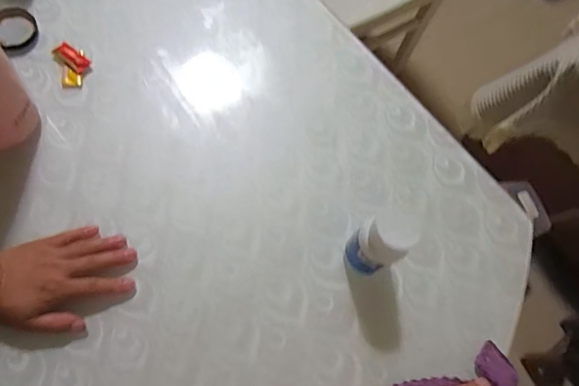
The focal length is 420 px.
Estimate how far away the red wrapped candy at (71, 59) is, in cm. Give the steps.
Edge pixels: (54, 47), (90, 68)
Physical size: about 5.7 cm
Apparent size = sqrt((90 - 54)^2 + (68 - 47)^2) = 42 px
Depth = focal length * physical size / apparent size = 420 * 5.7 / 42 = 57.0 cm
